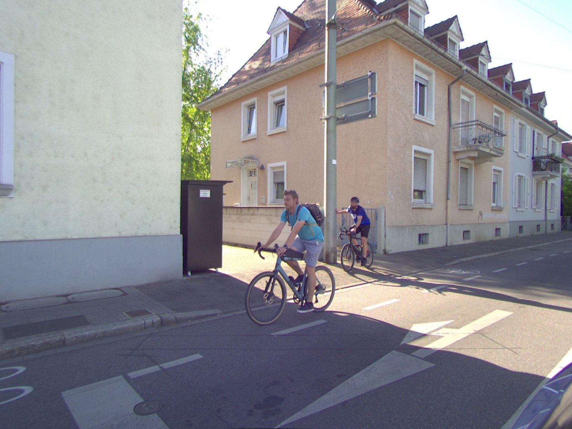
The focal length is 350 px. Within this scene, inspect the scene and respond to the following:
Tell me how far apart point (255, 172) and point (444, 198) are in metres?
8.91

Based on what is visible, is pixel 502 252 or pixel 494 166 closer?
pixel 502 252

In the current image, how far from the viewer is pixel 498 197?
20.3 meters

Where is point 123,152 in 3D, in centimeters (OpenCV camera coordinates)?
(-299, -109, 637)

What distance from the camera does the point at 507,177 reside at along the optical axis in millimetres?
20451

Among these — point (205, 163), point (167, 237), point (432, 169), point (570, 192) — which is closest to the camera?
point (167, 237)

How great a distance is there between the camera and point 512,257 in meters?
12.6

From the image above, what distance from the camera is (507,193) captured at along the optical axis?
20.5m

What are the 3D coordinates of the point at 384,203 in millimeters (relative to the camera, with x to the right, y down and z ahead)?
(3384, -362, 12378)

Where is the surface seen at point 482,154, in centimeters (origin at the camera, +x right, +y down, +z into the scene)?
(931, -275, 1727)

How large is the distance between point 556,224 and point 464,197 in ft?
55.0

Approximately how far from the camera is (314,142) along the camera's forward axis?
48.3ft

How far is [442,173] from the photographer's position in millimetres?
14992

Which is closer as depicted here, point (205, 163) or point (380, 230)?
point (380, 230)

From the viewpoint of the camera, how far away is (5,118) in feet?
16.9

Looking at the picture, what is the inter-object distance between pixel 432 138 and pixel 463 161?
3.51 m

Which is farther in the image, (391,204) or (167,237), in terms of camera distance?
(391,204)

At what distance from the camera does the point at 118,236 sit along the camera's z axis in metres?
6.27

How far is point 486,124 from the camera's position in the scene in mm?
18246

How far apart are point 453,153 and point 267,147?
27.0ft

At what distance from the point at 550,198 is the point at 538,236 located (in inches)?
287

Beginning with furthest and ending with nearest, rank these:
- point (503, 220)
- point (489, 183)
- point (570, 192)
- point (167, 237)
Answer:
point (570, 192)
point (503, 220)
point (489, 183)
point (167, 237)

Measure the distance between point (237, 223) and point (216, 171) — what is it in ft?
27.2
